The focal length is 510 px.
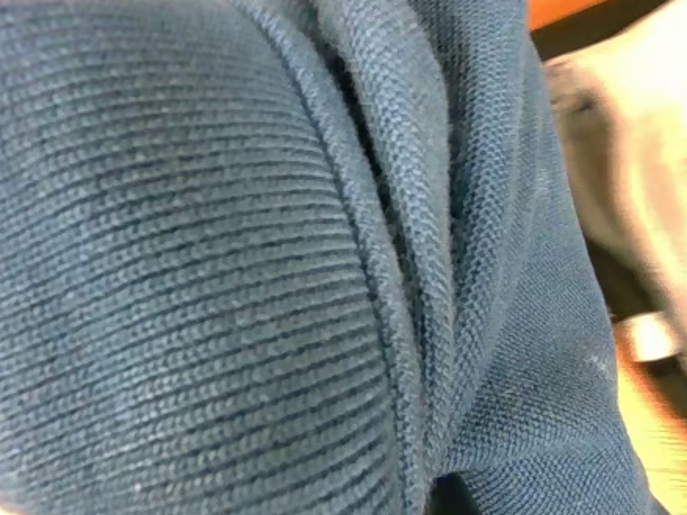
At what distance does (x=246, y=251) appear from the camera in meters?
0.066

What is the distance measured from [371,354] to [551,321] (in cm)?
4.8

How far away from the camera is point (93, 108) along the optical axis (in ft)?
0.211

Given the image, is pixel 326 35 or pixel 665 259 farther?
pixel 665 259

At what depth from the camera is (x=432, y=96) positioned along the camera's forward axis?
83 mm

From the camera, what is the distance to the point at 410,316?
74mm

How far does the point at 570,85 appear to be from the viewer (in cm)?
30.4

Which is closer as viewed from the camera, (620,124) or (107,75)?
(107,75)

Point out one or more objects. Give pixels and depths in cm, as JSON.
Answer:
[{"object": "blue knit", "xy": [196, 262], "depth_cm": 6.4}]

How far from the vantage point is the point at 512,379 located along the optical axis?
93 mm

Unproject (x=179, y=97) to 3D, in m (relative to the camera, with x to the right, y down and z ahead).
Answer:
(-0.022, -0.021, 0.068)

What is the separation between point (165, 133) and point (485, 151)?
0.052 m

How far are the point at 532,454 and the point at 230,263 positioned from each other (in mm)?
65

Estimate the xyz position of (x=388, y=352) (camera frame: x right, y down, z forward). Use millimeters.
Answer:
(6, 13, 70)

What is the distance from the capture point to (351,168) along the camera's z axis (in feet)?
0.251

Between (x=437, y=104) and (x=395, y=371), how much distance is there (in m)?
0.045

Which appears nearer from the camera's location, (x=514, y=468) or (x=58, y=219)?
(x=58, y=219)

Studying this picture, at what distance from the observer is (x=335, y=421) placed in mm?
64
